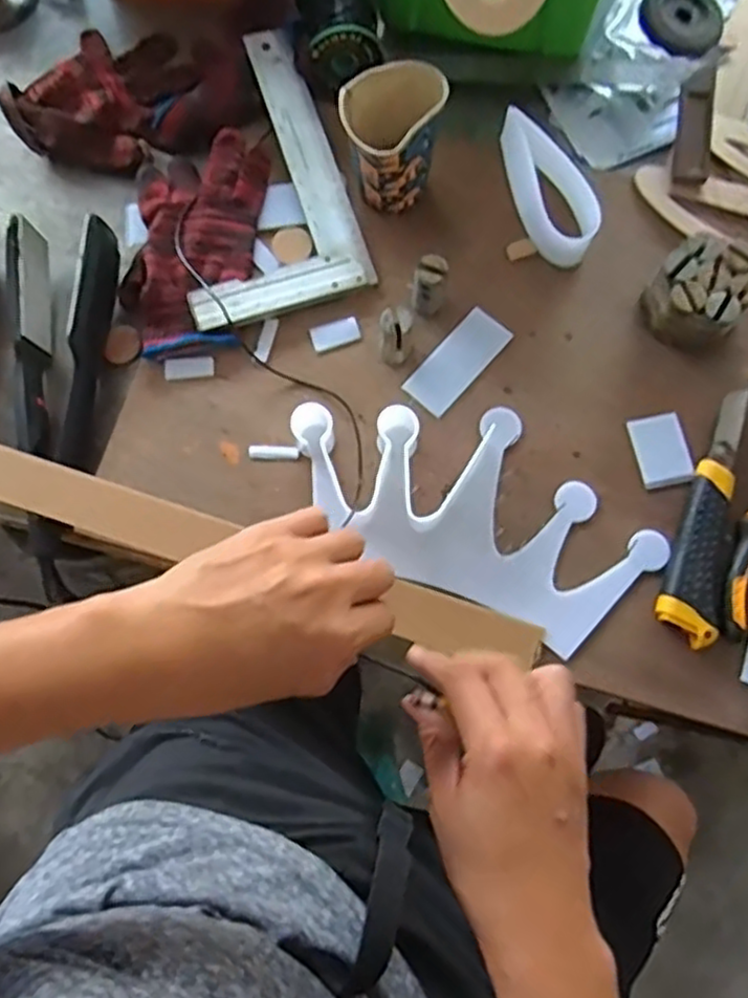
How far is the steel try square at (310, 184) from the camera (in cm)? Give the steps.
Edge pixels: (276, 30), (276, 316)
Actual size ≈ 24.3 cm
Apparent size = 316 - 30 = 286 px
Focal length ≈ 730 px
Distance from the camera = focal length · actual size / apparent size = 730 · 24.3 / 286 = 62.0 cm
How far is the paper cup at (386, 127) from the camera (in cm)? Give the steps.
Edge pixels: (393, 60), (393, 213)
Actual size ≈ 12.1 cm
Apparent size = 213 - 60 = 153 px
Distance from the camera = focal length · actual size / apparent size = 730 · 12.1 / 153 = 57.7 cm
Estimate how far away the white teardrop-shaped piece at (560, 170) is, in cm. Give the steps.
Edge pixels: (504, 119), (586, 253)
Actual size ≈ 12.9 cm
Apparent size = √((586 - 504)² + (253 - 119)²) = 157 px
Distance from the camera = focal length · actual size / apparent size = 730 · 12.9 / 157 = 60.0 cm
